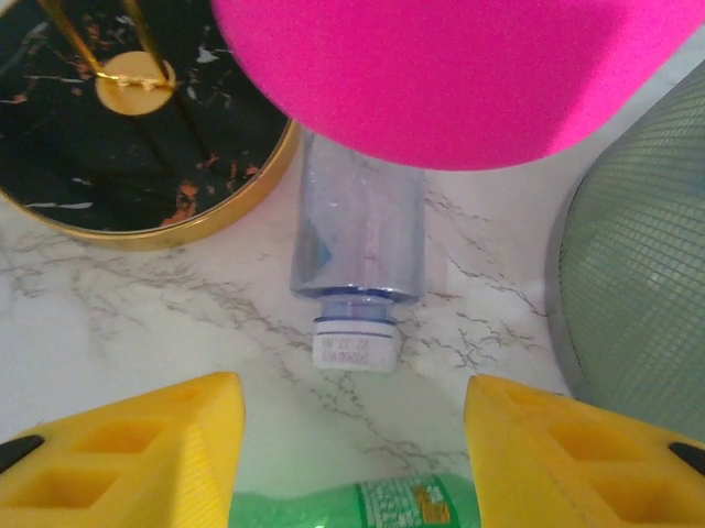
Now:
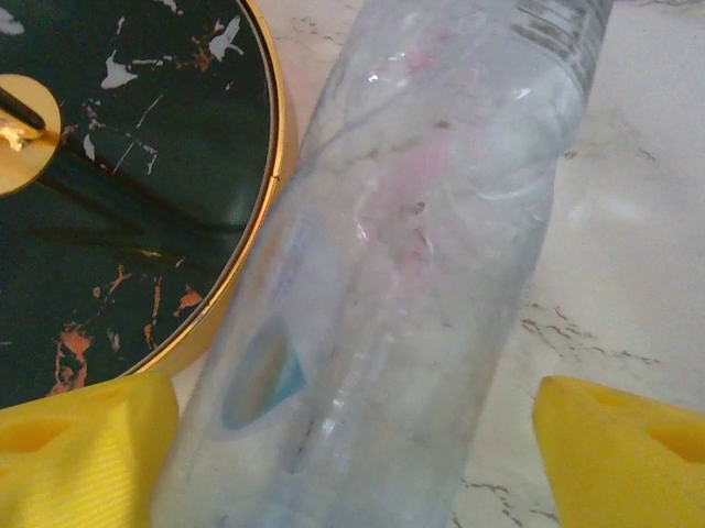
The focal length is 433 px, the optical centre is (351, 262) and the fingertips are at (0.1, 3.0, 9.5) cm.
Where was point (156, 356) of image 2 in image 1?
[234, 198]
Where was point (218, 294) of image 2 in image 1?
[267, 168]
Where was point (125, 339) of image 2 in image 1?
[216, 188]
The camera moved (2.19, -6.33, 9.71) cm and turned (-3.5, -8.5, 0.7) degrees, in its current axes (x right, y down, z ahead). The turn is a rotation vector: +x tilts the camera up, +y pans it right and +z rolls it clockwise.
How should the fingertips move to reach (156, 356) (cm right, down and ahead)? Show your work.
In image 1: (234, 198)
Lens distortion: small
With the camera's turn undone = (234, 198) rotated by (3.5, 8.5, -0.7) degrees = (299, 174)
Parallax in y = 174 - 356 = -182 px
Pixels from centre = 174 - 262 = -88 px
Depth = (focal length * move down - pixels from centre * move ahead) / parallax = (433 * (-6.33) - (-88) * 9.71) / (-182) = (-2740.89 - (-854.48)) / (-182) = -1886.41 / (-182) = 10.4 cm
Right of the camera = (x - centre x) * depth / focal length = (156 - 351) * 10.4 / 433 = -4.7 cm
Down from the camera = (y - centre y) * depth / focal length = (356 - 262) * 10.4 / 433 = 2.3 cm
From the fingertips = (right, down, depth) - fingertips = (-4.7, 2.3, 10.4) - (0.1, 3.0, 9.5) = (-4.8, -0.7, 0.9) cm
Is that point where the fingertips would close? maybe
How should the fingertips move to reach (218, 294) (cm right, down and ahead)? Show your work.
In image 1: (267, 168)
Lens distortion: small
With the camera's turn undone = (267, 168) rotated by (3.5, 8.5, -0.7) degrees = (330, 142)
Parallax in y = 142 - 294 = -152 px
Pixels from centre = 142 - 262 = -120 px
Depth = (focal length * move down - pixels from centre * move ahead) / parallax = (433 * (-6.33) - (-120) * 9.71) / (-152) = (-2740.89 - (-1165.2)) / (-152) = -1575.69 / (-152) = 10.4 cm
Right of the camera = (x - centre x) * depth / focal length = (218 - 351) * 10.4 / 433 = -3.2 cm
Down from the camera = (y - centre y) * depth / focal length = (294 - 262) * 10.4 / 433 = 0.8 cm
From the fingertips = (right, down, depth) - fingertips = (-3.2, 0.8, 10.4) - (0.1, 3.0, 9.5) = (-3.3, -2.2, 0.9) cm
Is that point where the fingertips would close? no
